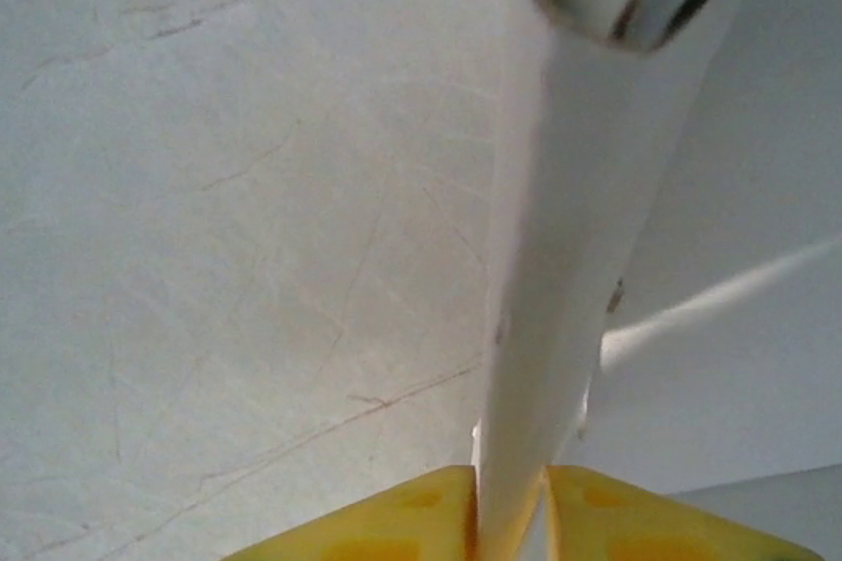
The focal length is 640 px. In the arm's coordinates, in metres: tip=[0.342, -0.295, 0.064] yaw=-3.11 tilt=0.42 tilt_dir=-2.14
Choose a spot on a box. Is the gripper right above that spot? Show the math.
Box: at (566, 243)
Where the gripper would land: (461, 405)
Gap right in the image ≈ 0.018 m
Gap up in the image ≈ 0.035 m
Image right, in the arm's axes = (cos(yaw), sin(yaw)) = (cos(-3.11), sin(-3.11)) = (-1.000, -0.032)
Image up, in the arm's axes = (-sin(yaw), cos(yaw)) = (0.032, -1.000)
Move = gap right · image right + gap up · image up = 0.018 · (-1.000, -0.032) + 0.035 · (0.032, -1.000) = (-0.017, -0.036) m
Target = tip + move = (0.342, -0.295) + (-0.017, -0.036) = (0.325, -0.331) m
Length of the move = √((-0.017)² + (-0.036)²) = 0.040 m
Lined up (within 0.02 m)? 0.040 ≥ 0.02, so no
